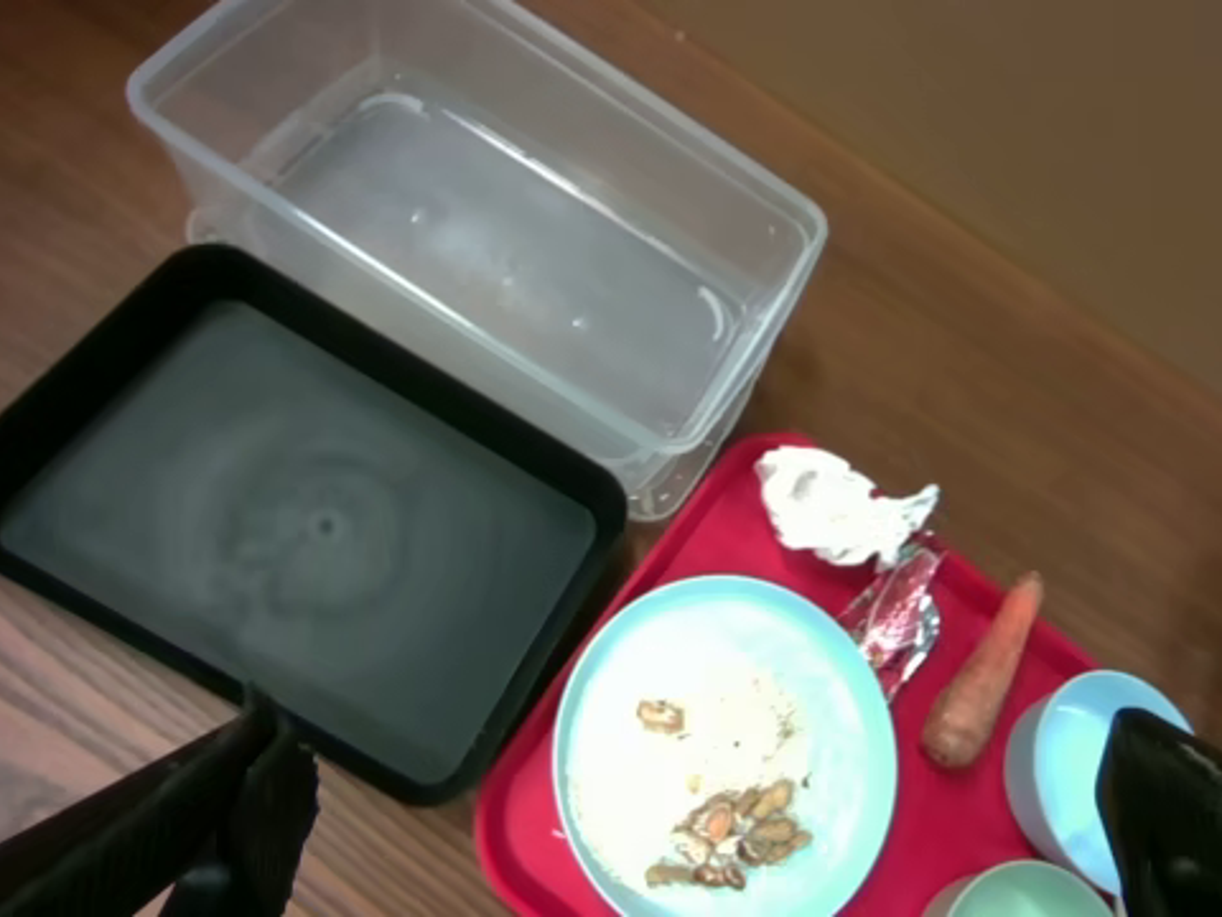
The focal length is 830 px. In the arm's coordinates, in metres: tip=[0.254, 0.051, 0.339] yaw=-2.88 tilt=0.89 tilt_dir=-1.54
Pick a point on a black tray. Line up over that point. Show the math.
Black tray: at (243, 485)
Where the gripper would land: (502, 796)
Gap right in the image ≈ -0.146 m
Gap up in the image ≈ 0.147 m
Image right, in the arm's axes = (cos(yaw), sin(yaw)) = (cos(-2.88), sin(-2.88)) = (-0.966, -0.259)
Image up, in the arm's axes = (-sin(yaw), cos(yaw)) = (0.259, -0.966)
Move = gap right × image right + gap up × image up = -0.146 × (-0.966, -0.259) + 0.147 × (0.259, -0.966) = (0.179, -0.104) m
Goal = tip + move = (0.254, 0.051) + (0.179, -0.104) = (0.433, -0.053) m
Length of the move = √(0.179² + (-0.104)²) = 0.207 m
Lined up to begin with (within 0.02 m)? 0.207 ≥ 0.02, so no
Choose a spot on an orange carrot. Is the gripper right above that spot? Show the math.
Orange carrot: at (963, 717)
Where the gripper would land: (502, 796)
Gap right in the image ≈ 0.243 m
Gap up in the image ≈ 0.045 m
Image right, in the arm's axes = (cos(yaw), sin(yaw)) = (cos(-2.88), sin(-2.88)) = (-0.966, -0.259)
Image up, in the arm's axes = (-sin(yaw), cos(yaw)) = (0.259, -0.966)
Move = gap right × image right + gap up × image up = 0.243 × (-0.966, -0.259) + 0.045 × (0.259, -0.966) = (-0.223, -0.106) m
Goal = tip + move = (0.254, 0.051) + (-0.223, -0.106) = (0.031, -0.055) m
Length of the move = √((-0.223)² + (-0.106)²) = 0.247 m
Lined up (within 0.02 m)? 0.247 ≥ 0.02, so no
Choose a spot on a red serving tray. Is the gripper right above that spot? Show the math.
Red serving tray: at (955, 836)
Where the gripper would land: (502, 796)
Gap right in the image ≈ 0.253 m
Gap up in the image ≈ -0.017 m
Image right, in the arm's axes = (cos(yaw), sin(yaw)) = (cos(-2.88), sin(-2.88)) = (-0.966, -0.259)
Image up, in the arm's axes = (-sin(yaw), cos(yaw)) = (0.259, -0.966)
Move = gap right × image right + gap up × image up = 0.253 × (-0.966, -0.259) + (-0.017) × (0.259, -0.966) = (-0.249, -0.049) m
Goal = tip + move = (0.254, 0.051) + (-0.249, -0.049) = (0.005, 0.002) m
Length of the move = √((-0.249)² + (-0.049)²) = 0.254 m
Lined up (within 0.02 m)? 0.254 ≥ 0.02, so no
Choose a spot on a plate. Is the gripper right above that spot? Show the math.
Plate: at (737, 622)
Where the gripper would land: (502, 796)
Gap right in the image ≈ 0.119 m
Gap up in the image ≈ 0.092 m
Image right, in the arm's axes = (cos(yaw), sin(yaw)) = (cos(-2.88), sin(-2.88)) = (-0.966, -0.259)
Image up, in the arm's axes = (-sin(yaw), cos(yaw)) = (0.259, -0.966)
Move = gap right × image right + gap up × image up = 0.119 × (-0.966, -0.259) + 0.092 × (0.259, -0.966) = (-0.091, -0.120) m
Goal = tip + move = (0.254, 0.051) + (-0.091, -0.120) = (0.163, -0.069) m
Length of the move = √((-0.091)² + (-0.120)²) = 0.151 m
Lined up (within 0.02 m)? 0.151 ≥ 0.02, so no
